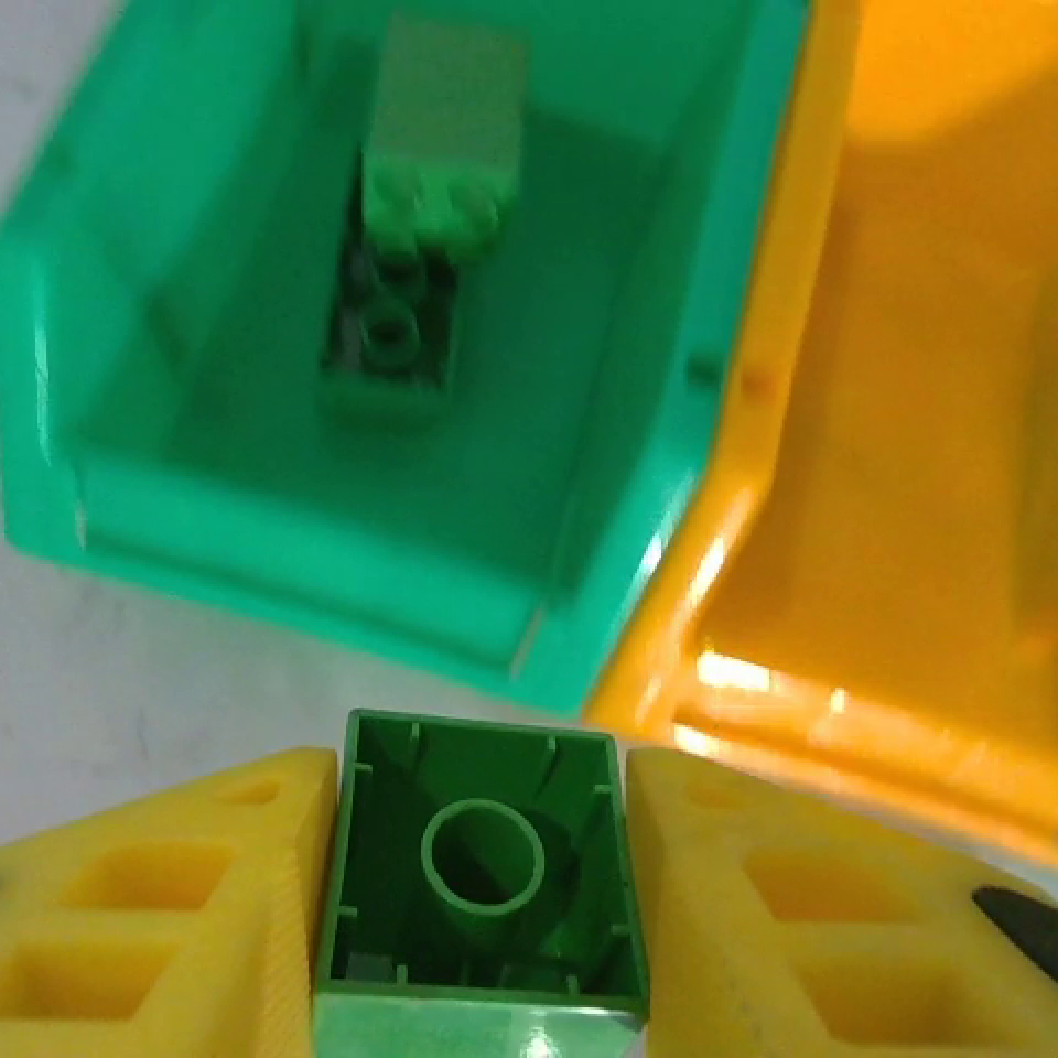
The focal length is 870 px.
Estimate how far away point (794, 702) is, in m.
0.168
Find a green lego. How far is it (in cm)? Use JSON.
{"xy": [448, 109], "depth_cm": 17.6}
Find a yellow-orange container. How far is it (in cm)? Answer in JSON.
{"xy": [933, 633], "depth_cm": 21.9}
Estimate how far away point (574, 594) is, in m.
0.162
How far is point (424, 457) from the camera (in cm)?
21.4
